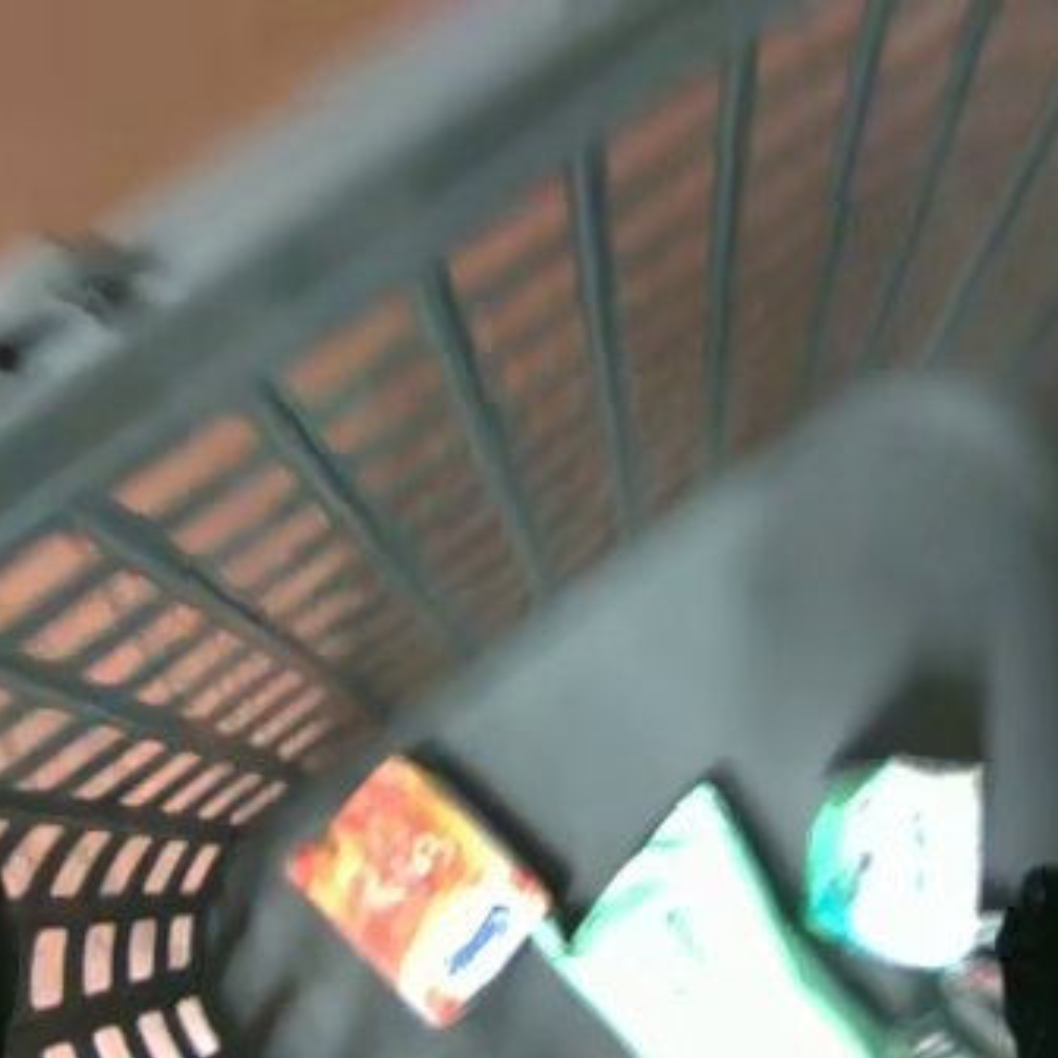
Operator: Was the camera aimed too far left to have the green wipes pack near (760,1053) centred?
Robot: Yes
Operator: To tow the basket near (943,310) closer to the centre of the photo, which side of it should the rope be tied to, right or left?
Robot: Left
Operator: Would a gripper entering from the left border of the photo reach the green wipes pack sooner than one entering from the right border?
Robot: No
